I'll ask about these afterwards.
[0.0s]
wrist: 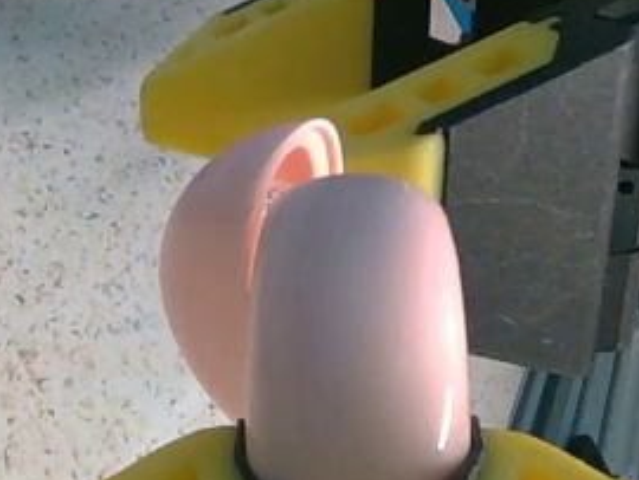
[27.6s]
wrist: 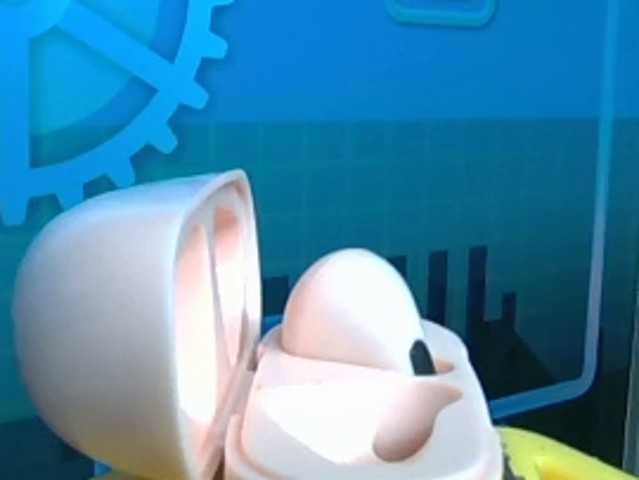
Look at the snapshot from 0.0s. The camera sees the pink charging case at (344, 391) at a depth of 8 cm.
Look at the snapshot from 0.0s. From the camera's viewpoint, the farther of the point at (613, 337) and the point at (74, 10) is the point at (74, 10).
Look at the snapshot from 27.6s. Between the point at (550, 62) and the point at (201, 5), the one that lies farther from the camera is the point at (550, 62).
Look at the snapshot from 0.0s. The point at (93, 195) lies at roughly 31 cm from the camera.
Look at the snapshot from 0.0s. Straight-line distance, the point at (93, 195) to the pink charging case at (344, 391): 24 cm.
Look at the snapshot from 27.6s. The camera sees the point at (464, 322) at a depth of 78 cm.
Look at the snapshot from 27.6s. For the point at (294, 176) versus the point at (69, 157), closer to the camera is the point at (69, 157).
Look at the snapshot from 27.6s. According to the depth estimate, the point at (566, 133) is 81 cm from the camera.
